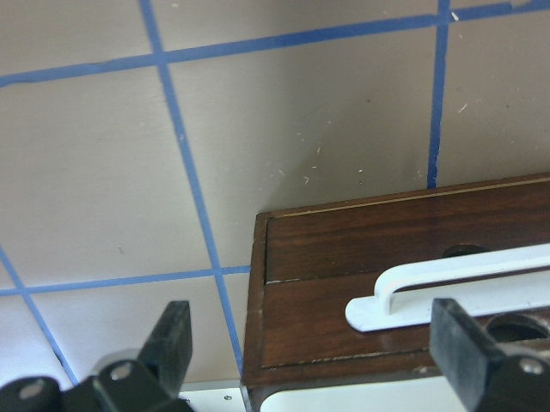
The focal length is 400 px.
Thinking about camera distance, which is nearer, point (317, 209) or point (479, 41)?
point (479, 41)

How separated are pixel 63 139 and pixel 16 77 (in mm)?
64

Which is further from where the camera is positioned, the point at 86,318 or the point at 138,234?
the point at 86,318

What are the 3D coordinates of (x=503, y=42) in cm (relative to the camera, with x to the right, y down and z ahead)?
(18.8, -13.8, 34.0)

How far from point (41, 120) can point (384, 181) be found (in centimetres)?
33.4

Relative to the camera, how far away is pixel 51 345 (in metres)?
0.52

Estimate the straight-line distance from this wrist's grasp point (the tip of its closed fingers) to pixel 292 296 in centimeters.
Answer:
14.9

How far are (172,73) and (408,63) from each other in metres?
0.21

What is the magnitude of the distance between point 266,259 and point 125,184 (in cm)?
17.2

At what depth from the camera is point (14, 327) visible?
1.664 feet

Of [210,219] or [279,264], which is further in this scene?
[210,219]

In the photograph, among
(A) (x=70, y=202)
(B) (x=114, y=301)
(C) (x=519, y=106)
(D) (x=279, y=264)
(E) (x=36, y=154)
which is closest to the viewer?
(D) (x=279, y=264)

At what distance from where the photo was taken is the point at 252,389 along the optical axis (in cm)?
24.2

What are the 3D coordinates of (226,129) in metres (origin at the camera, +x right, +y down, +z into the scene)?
(-0.052, -0.071, 0.378)

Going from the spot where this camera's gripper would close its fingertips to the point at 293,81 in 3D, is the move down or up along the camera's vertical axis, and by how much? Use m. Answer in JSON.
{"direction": "up", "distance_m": 0.149}

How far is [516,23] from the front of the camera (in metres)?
0.33

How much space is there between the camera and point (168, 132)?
0.38 m

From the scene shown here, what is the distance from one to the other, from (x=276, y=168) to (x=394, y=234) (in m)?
0.13

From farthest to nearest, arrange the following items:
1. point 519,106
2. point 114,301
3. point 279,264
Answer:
point 114,301 → point 519,106 → point 279,264

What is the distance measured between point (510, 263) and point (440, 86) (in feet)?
0.59

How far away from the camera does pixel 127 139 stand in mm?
383

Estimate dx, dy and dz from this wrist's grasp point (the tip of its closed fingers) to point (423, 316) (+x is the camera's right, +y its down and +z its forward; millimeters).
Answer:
(81, 34, 104)

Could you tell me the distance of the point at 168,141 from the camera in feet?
1.26

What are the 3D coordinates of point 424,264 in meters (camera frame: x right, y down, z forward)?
(0.092, 0.038, 0.258)

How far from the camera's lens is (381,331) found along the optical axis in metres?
0.27

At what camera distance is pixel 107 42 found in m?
0.34

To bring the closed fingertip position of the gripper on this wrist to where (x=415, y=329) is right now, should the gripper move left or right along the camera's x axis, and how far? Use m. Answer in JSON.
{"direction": "right", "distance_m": 0.075}
